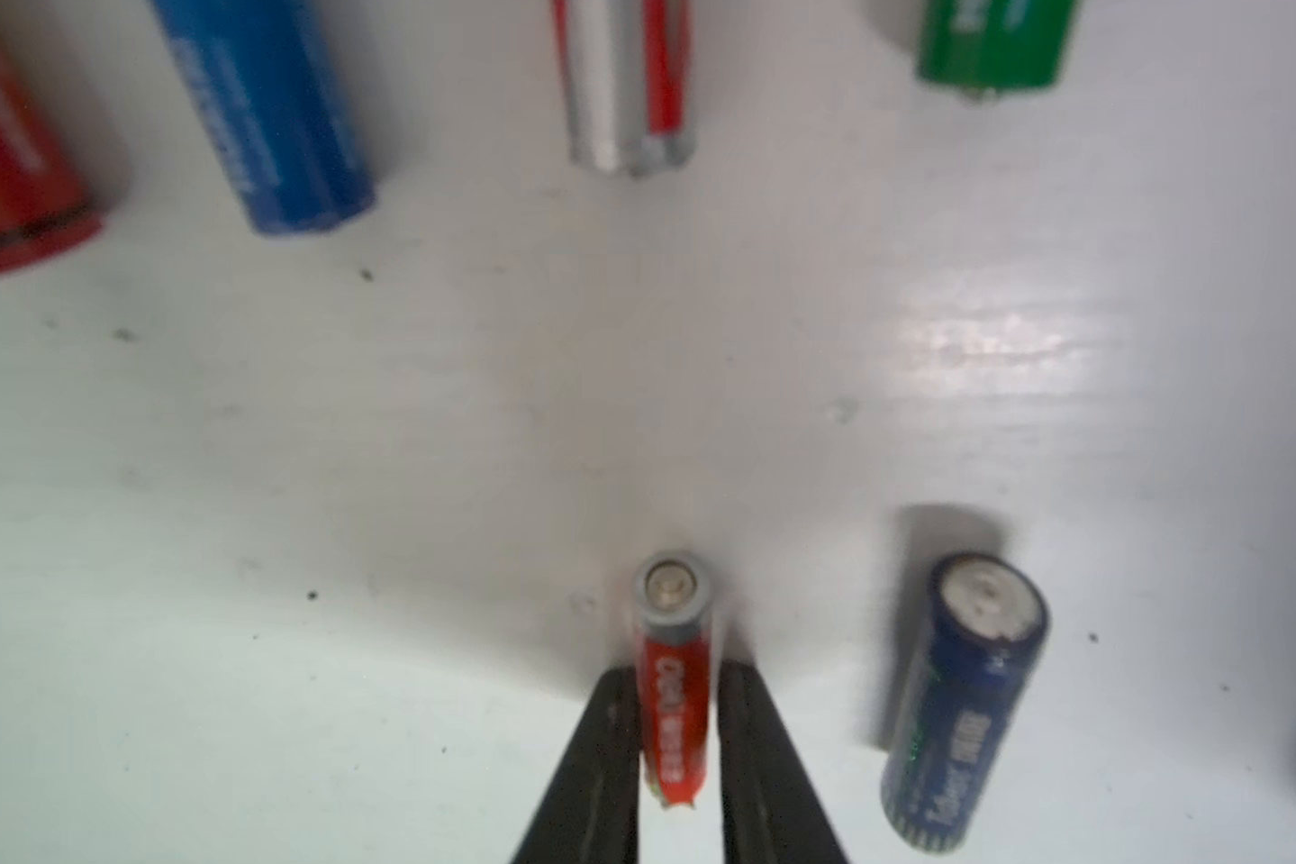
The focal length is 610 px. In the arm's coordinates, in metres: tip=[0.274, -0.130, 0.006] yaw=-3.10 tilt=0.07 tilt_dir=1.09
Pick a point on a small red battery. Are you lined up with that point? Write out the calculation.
Small red battery: pixel (672, 585)
Going straight down, the gripper lands at: (687, 698)
Gap right in the image ≈ -0.002 m
Gap up in the image ≈ 0.027 m
Image right, in the arm's axes = (cos(yaw), sin(yaw)) = (cos(-3.10), sin(-3.10)) = (-0.999, -0.042)
Image up, in the arm's axes = (-sin(yaw), cos(yaw)) = (0.042, -0.999)
Move = gap right * image right + gap up * image up = -0.002 * (-0.999, -0.042) + 0.027 * (0.042, -0.999) = (0.003, -0.027) m
Goal = tip + move = (0.274, -0.130) + (0.003, -0.027) = (0.277, -0.157) m
Distance to move = sqrt(0.003^2 + (-0.027)^2) = 0.027 m
Lined up (within 0.02 m)? 0.027 >= 0.02, so no
